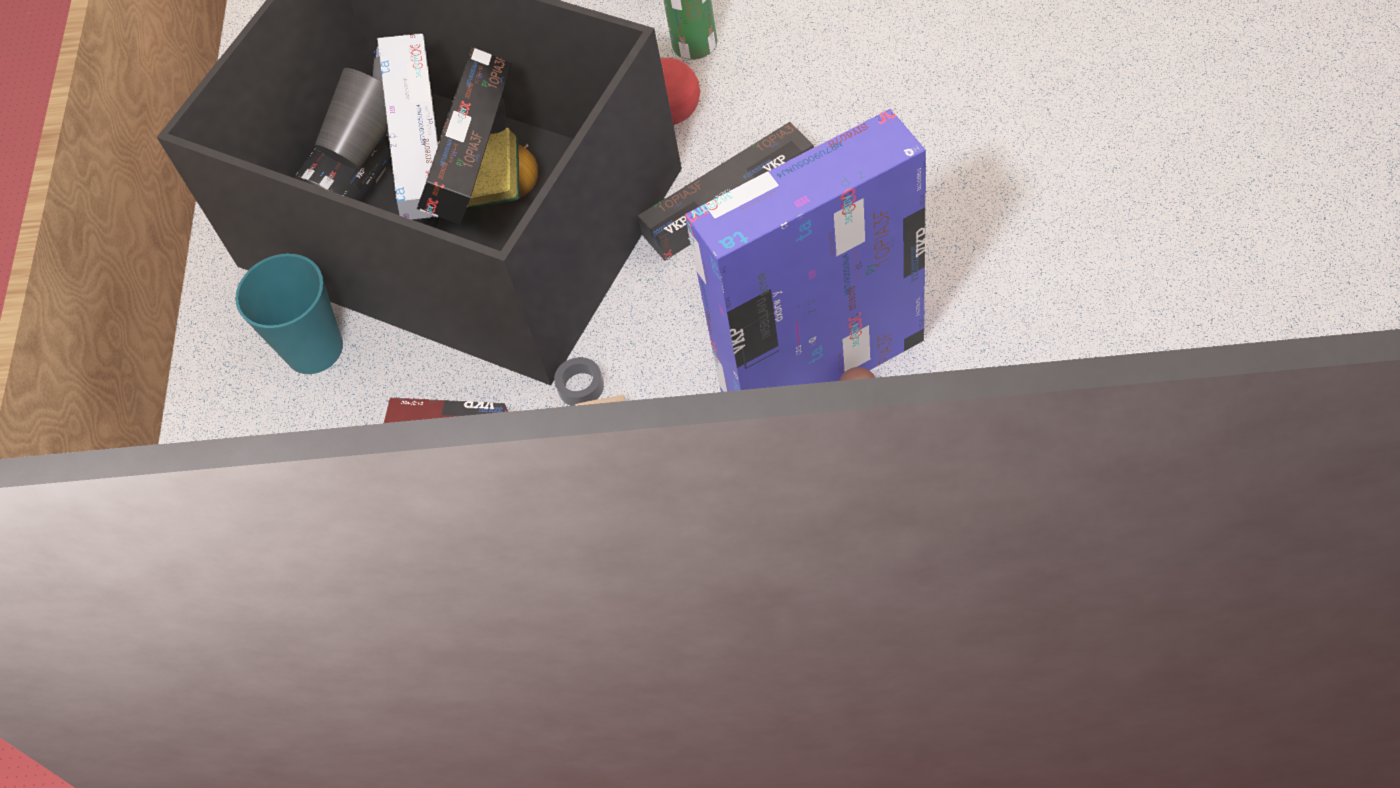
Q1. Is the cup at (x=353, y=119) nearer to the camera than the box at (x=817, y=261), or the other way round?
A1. The box.

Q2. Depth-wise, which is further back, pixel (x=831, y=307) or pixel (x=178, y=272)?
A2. Pixel (x=178, y=272).

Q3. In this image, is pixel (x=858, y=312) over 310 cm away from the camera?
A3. No.

